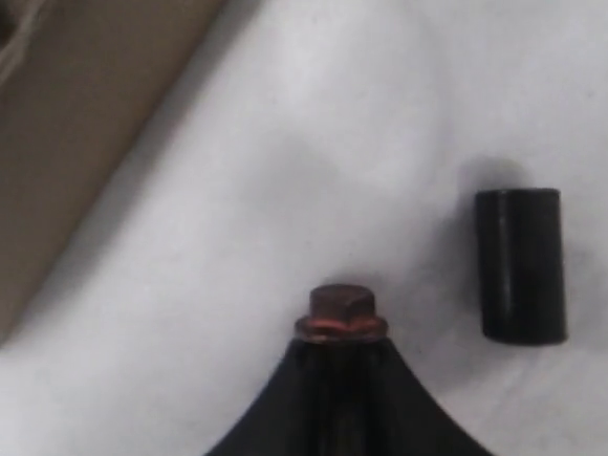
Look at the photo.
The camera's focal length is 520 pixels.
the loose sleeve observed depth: 12 cm.
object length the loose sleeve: 4 cm.
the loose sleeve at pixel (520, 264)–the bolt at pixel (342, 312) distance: 4 cm.
